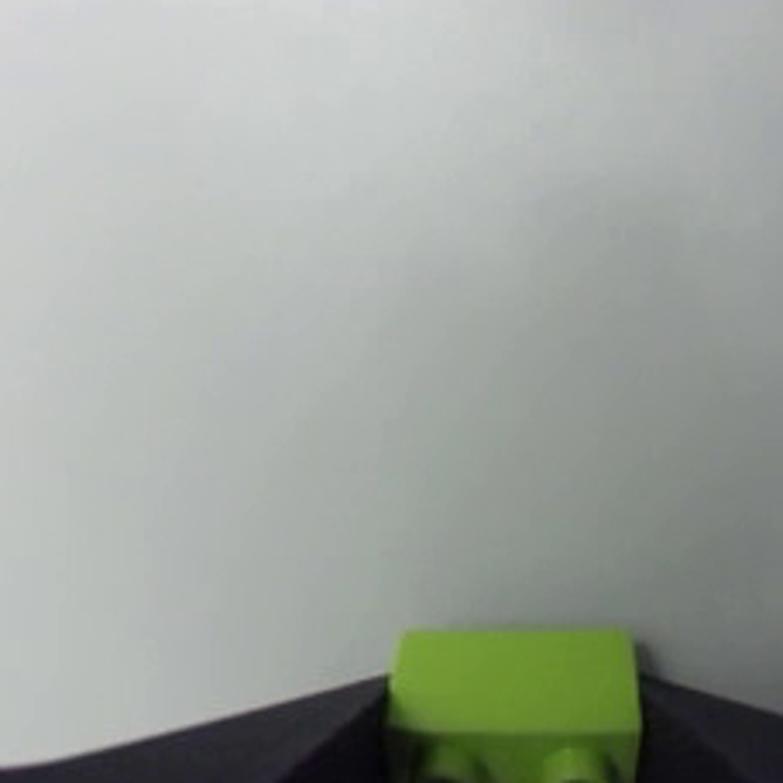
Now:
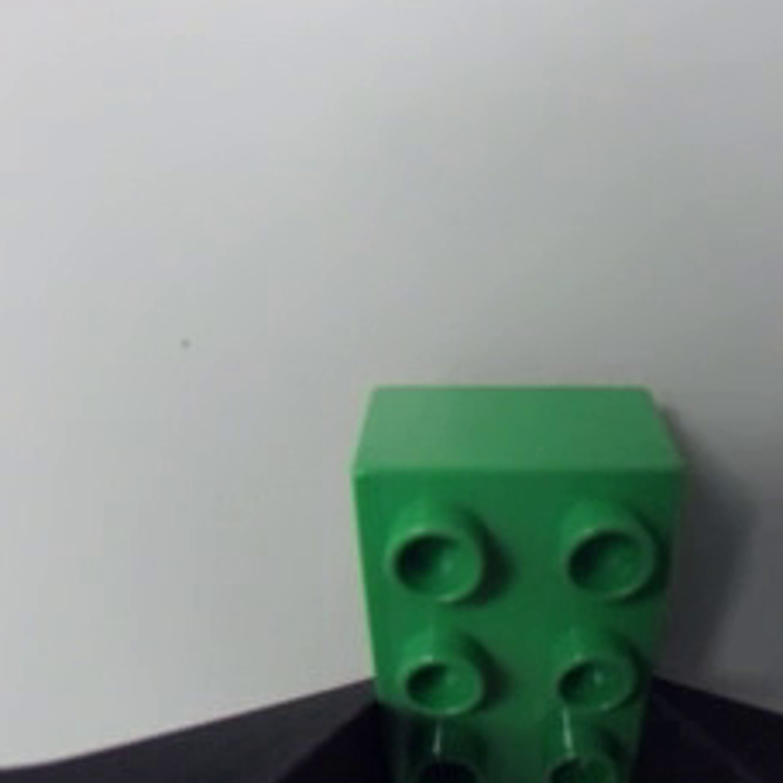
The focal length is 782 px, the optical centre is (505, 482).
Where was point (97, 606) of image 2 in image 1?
out of view
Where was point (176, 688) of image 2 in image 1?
out of view
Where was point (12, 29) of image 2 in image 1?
out of view
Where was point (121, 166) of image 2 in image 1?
out of view
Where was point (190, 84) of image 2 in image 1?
out of view
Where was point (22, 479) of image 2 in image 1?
out of view
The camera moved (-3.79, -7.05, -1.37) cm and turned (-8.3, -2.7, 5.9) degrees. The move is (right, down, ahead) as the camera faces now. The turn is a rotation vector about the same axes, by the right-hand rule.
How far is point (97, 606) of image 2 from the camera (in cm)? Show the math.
Same point in image 1: out of view, so can't triangulate
Estimated depth: about 12.1 cm
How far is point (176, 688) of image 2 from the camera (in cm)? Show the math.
Same point in image 1: out of view, so can't triangulate
Estimated depth: about 12.6 cm
